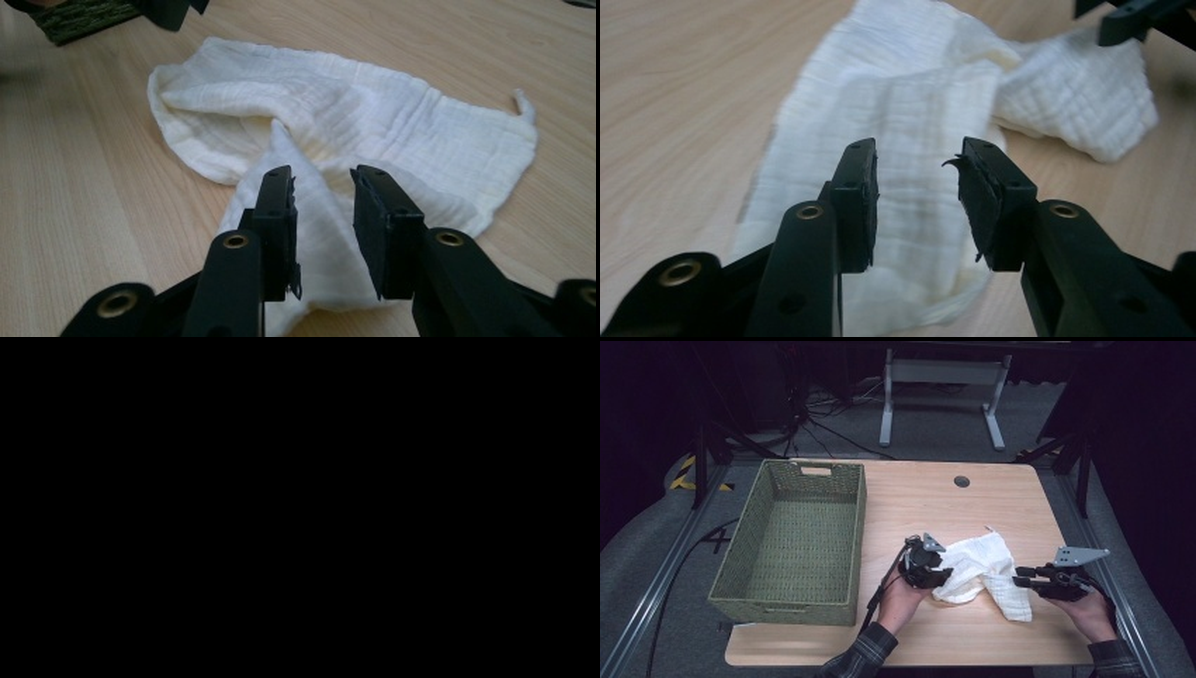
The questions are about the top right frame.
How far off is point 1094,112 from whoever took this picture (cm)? The distance from the camera to point 1094,112 is 19.9 cm.
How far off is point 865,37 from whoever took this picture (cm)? The distance from the camera to point 865,37 is 23.5 cm.
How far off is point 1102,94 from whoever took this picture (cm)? The distance from the camera to point 1102,94 is 20.0 cm.
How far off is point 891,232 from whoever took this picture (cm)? The distance from the camera to point 891,232 is 16.3 cm.
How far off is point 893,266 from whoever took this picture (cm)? The distance from the camera to point 893,266 is 15.5 cm.
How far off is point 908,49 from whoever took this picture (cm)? The distance from the camera to point 908,49 is 23.6 cm.
